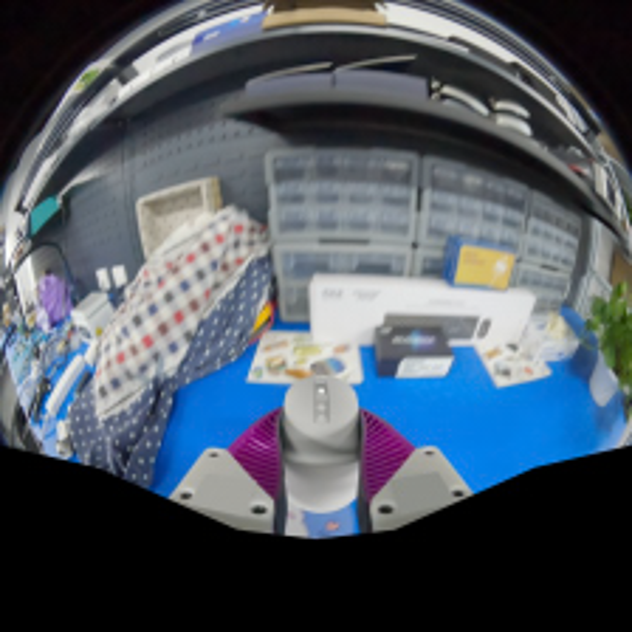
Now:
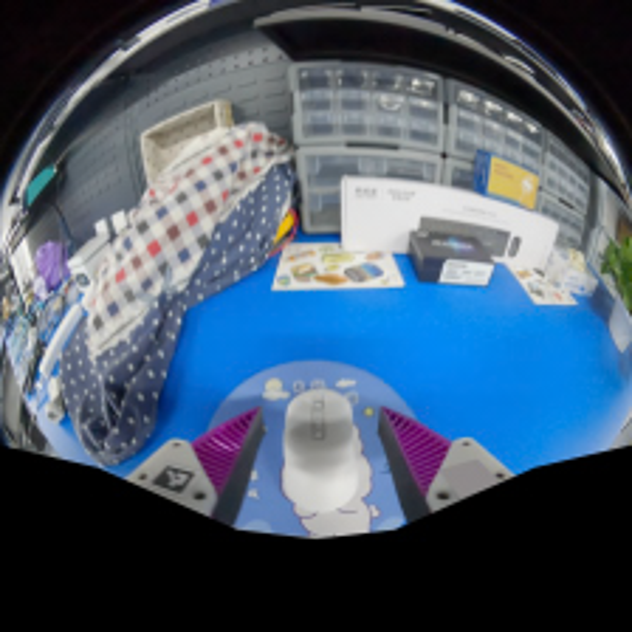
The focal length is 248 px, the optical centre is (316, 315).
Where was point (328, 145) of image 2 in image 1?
[302, 241]
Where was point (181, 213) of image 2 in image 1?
[170, 311]
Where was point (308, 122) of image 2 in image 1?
[283, 219]
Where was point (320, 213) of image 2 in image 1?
[295, 304]
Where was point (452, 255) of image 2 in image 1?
[410, 352]
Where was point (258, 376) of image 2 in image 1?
hidden
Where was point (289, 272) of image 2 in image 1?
[263, 364]
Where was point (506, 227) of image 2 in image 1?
[474, 312]
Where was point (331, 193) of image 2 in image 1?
[305, 286]
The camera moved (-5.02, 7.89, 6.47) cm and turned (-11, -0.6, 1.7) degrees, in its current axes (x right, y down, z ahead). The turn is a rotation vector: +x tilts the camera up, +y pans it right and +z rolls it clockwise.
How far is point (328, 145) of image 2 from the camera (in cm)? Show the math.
Same point in image 1: (302, 241)
Lens distortion: too large to triangulate
Depth ≈ 37.2 cm
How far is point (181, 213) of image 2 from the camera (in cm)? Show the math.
Same point in image 1: (170, 311)
Lens distortion: too large to triangulate
Depth ≈ 29.7 cm
